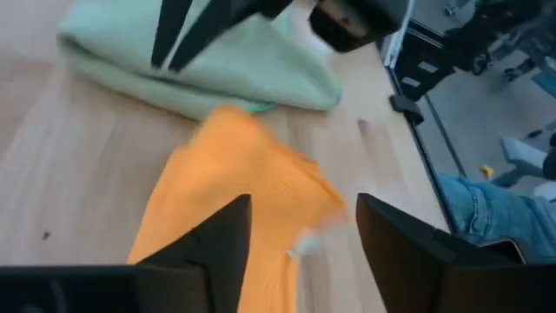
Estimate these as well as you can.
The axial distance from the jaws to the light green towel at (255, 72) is 17.8cm.
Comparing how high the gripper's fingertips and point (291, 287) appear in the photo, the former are higher.
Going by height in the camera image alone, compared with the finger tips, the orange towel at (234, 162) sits higher.
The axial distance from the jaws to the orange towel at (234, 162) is 10.1cm.
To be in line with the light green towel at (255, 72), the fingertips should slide 3.4cm to the left.
